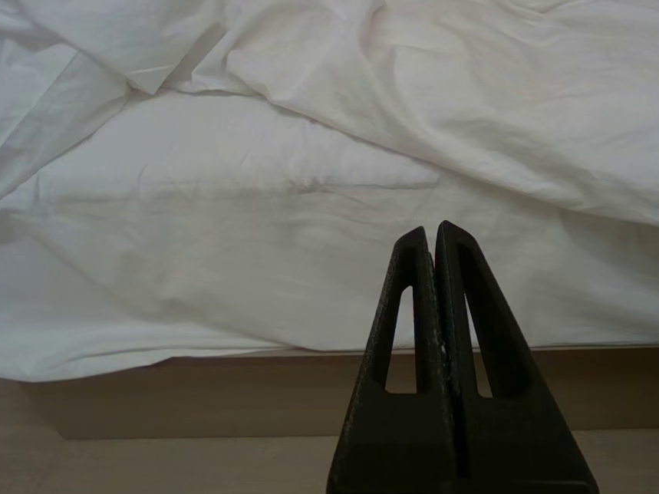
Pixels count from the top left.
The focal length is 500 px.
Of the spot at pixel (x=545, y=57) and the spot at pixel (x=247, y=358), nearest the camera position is the spot at pixel (x=545, y=57).
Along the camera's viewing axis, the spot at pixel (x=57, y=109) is 52.7 centimetres out.
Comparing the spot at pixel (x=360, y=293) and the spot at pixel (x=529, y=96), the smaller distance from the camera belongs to the spot at pixel (x=529, y=96).
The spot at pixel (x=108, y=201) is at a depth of 54.0 centimetres.
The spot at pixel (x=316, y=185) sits 50.8 centimetres from the camera.
